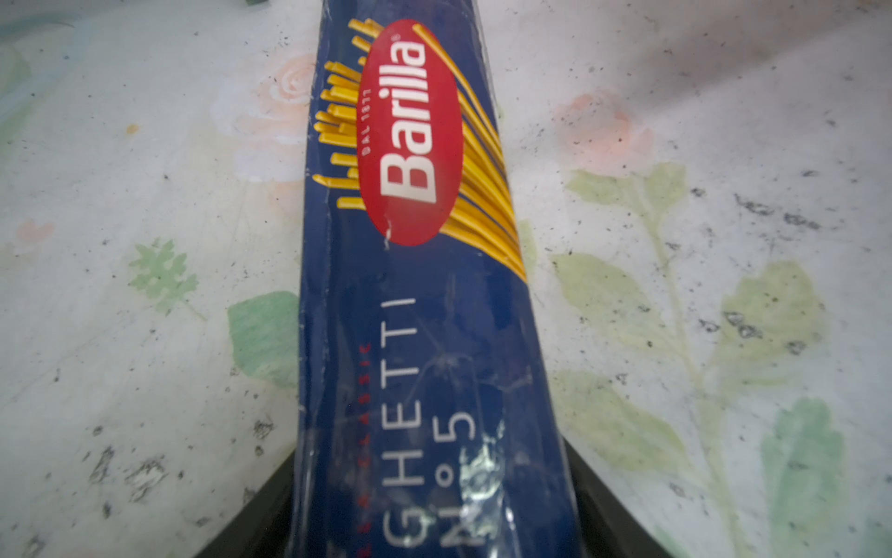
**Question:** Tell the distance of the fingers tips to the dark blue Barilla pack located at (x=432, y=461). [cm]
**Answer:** Roughly 3.5 cm

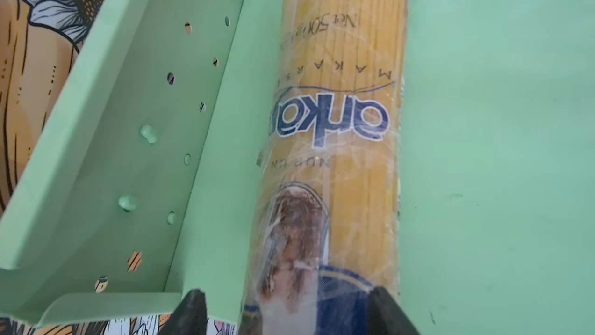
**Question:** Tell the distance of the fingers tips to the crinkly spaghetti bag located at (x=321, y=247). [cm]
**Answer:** Roughly 2.5 cm

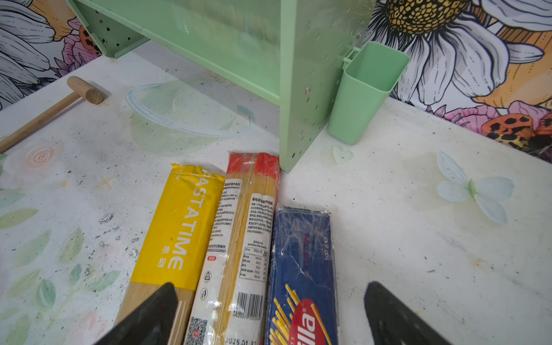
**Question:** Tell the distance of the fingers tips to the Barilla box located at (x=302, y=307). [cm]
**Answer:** Roughly 11.1 cm

